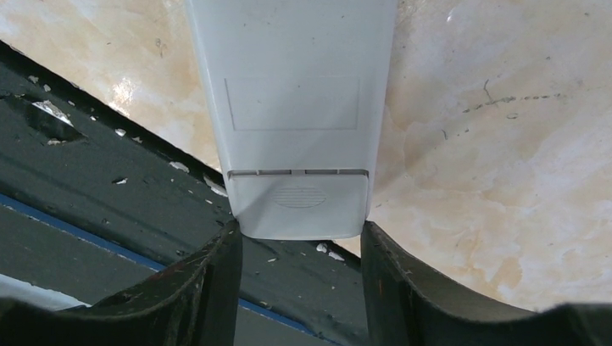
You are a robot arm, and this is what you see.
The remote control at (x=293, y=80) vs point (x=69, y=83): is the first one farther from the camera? no
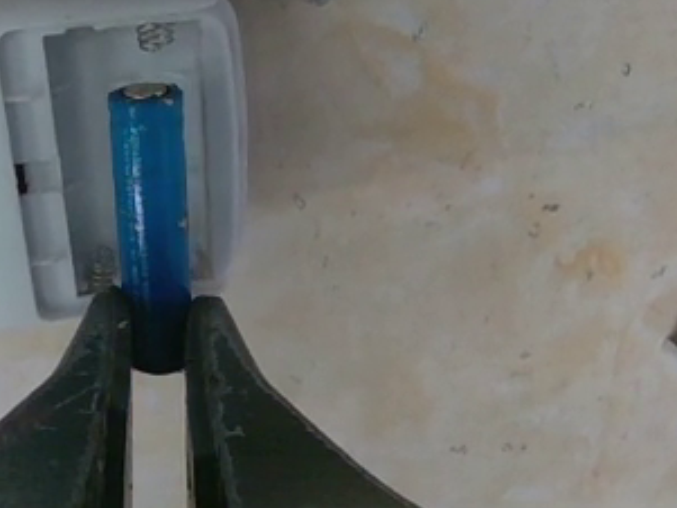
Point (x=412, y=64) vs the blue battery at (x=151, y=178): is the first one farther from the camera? yes
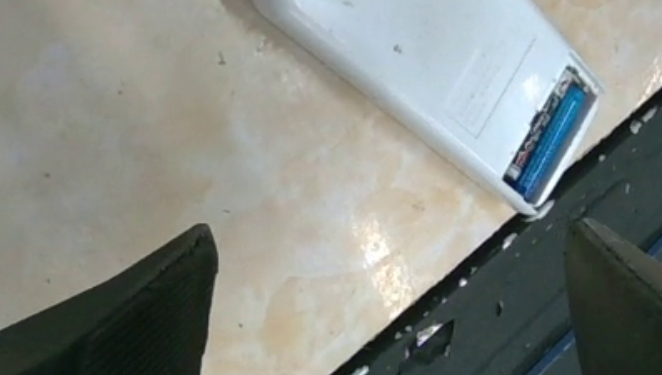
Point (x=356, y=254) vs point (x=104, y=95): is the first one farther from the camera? yes
